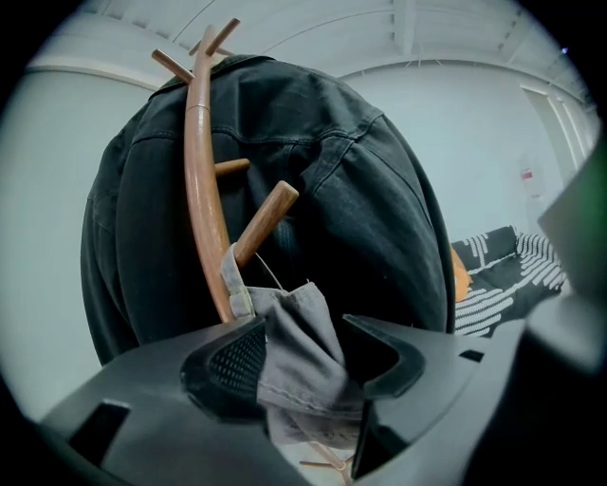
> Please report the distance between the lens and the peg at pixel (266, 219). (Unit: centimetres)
Roughly 9.9 centimetres
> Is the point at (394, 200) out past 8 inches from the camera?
No
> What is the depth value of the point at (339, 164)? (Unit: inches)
Roughly 5.1 inches
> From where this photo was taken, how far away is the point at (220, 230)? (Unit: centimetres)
Roughly 12.4 centimetres
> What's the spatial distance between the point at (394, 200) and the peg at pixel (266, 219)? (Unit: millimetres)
Roughly 109 millimetres
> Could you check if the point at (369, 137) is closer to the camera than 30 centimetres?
Yes
